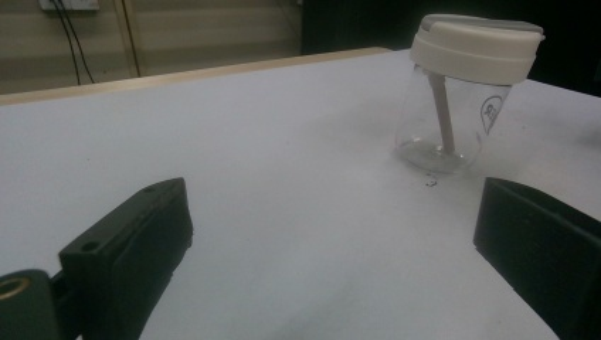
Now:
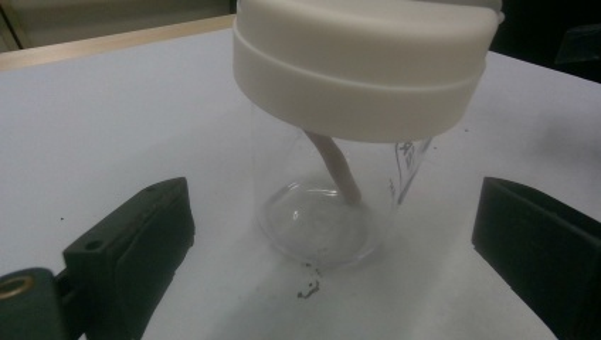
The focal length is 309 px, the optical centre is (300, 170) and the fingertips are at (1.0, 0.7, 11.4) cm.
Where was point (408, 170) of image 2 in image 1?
[490, 127]
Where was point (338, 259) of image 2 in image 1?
[445, 174]
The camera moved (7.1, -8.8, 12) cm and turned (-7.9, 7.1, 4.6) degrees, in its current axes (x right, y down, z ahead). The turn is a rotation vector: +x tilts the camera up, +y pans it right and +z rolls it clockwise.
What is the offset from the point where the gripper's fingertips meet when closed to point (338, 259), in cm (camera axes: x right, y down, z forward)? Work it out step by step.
Match in image 1: (445, 174)
Lens distortion: small
Without the rotation = (445, 174) rotated by (7.9, -7.1, -4.6) degrees = (400, 122)
Parallax in y = 122 - 259 = -137 px
Pixels from centre = 122 - 170 = -48 px
Depth = (focal length * move down - pixels from centre * move ahead) / parallax = (309 * (-8.8) - (-48) * 12) / (-137) = (-2719.2 - (-576)) / (-137) = -2143.2 / (-137) = 15.6 cm
Right of the camera = (x - centre x) * depth / focal length = (338 - 300) * 15.6 / 309 = 1.9 cm
Down from the camera = (y - centre y) * depth / focal length = (259 - 170) * 15.6 / 309 = 4.5 cm
Offset = (right, down, depth) - fingertips = (1.9, 4.5, 15.6) - (1.0, 0.7, 11.4) = (0.9, 3.8, 4.2) cm
If I closed now, would that point be between the fingertips? no
